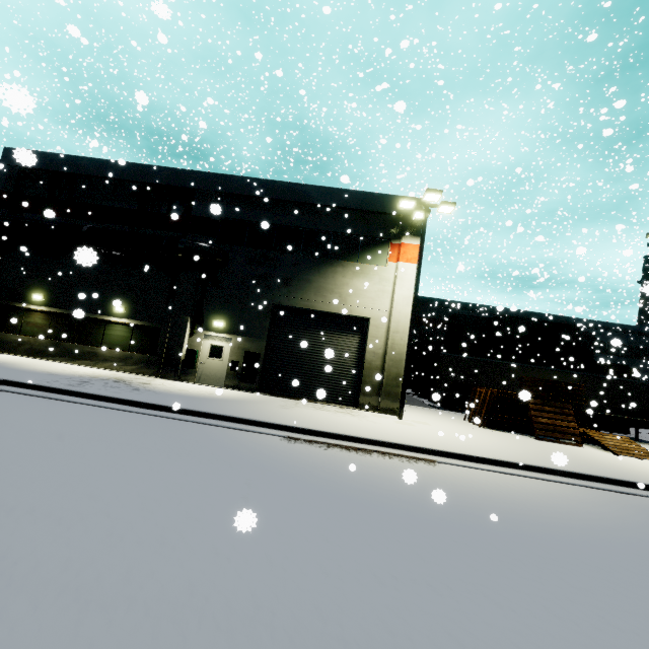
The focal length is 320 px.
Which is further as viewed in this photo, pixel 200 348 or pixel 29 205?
pixel 29 205

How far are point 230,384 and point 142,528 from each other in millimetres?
12499

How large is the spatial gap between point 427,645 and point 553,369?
24163 mm

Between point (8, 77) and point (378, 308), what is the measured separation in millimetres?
16222

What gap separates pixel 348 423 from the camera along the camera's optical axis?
37.3 ft

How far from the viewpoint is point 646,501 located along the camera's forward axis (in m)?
8.37

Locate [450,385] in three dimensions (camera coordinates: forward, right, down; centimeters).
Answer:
(2228, 867, 421)

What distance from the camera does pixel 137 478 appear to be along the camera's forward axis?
5340mm

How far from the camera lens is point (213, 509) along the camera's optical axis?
472 centimetres

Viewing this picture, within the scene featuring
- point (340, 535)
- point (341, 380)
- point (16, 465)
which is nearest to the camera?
point (340, 535)

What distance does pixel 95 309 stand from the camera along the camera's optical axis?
55.5 ft

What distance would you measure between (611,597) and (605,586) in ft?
0.87

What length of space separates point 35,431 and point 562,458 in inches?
365

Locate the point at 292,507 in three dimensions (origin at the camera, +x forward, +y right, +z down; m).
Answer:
(5.15, -0.51, 2.90)

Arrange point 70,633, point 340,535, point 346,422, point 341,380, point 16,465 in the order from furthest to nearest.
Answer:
1. point 341,380
2. point 346,422
3. point 16,465
4. point 340,535
5. point 70,633

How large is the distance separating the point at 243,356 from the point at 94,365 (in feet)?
25.4

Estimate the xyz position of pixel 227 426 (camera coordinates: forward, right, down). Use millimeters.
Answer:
(9328, -2784, 2930)

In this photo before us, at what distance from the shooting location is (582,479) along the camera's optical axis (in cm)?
920

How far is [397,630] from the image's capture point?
305 centimetres

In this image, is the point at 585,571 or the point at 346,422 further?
the point at 346,422

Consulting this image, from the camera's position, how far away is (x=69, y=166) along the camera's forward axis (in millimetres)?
17531

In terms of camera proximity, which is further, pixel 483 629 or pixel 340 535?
pixel 340 535

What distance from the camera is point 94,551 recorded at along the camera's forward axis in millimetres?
3482
